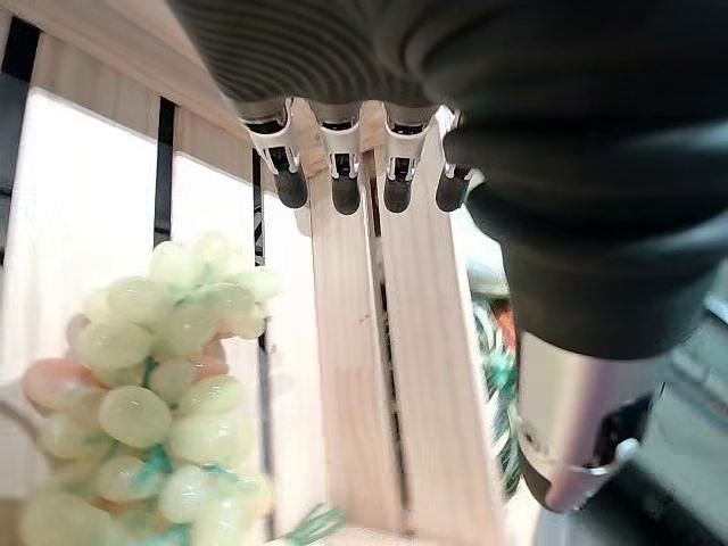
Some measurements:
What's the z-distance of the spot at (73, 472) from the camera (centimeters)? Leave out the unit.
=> 14
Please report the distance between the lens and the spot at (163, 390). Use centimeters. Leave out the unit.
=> 16
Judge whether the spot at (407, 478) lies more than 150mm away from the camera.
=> Yep.
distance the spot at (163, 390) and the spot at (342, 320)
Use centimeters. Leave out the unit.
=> 16
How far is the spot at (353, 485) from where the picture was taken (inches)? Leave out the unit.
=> 11
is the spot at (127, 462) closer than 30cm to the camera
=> Yep.
